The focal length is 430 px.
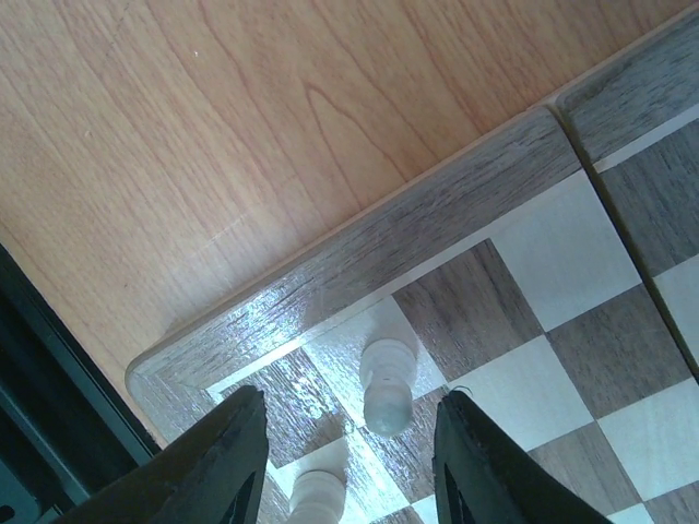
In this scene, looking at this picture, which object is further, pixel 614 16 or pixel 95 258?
pixel 95 258

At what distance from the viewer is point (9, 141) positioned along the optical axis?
5.56 inches

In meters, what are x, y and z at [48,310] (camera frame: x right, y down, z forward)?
(-0.129, 0.021, 0.182)

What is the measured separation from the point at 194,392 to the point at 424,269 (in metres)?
0.078

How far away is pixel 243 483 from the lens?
0.081 m

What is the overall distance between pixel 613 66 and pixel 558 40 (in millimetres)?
26

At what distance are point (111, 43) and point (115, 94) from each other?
1.5 centimetres

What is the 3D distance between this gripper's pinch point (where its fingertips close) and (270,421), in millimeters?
44

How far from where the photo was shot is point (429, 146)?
0.131 m

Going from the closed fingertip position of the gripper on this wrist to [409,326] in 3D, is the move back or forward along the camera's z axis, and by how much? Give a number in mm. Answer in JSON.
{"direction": "forward", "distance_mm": 22}

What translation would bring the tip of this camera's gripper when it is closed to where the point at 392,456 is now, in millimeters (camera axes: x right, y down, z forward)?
(12, 25, 32)

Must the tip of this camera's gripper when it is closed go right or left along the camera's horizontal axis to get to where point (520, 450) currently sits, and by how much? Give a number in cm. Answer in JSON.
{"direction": "right", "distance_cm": 2.5}

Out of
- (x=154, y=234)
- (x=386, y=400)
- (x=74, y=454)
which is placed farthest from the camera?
(x=74, y=454)

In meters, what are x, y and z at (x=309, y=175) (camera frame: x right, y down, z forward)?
(-0.013, -0.027, 0.136)

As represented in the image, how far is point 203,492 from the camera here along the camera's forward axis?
0.199ft

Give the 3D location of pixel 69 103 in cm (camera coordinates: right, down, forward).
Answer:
(-9.1, -5.1, 13.7)

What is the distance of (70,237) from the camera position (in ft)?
0.482

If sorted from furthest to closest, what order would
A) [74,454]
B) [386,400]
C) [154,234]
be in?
[74,454]
[154,234]
[386,400]

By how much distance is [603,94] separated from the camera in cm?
10.1

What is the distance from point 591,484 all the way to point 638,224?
76 millimetres

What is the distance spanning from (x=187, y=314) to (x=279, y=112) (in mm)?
76

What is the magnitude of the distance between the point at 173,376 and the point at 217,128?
78mm

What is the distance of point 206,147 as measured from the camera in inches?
5.37

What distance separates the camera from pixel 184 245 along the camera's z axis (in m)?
0.144

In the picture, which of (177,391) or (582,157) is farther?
(177,391)

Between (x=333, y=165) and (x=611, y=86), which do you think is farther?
(x=333, y=165)

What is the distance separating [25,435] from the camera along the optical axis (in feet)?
0.562
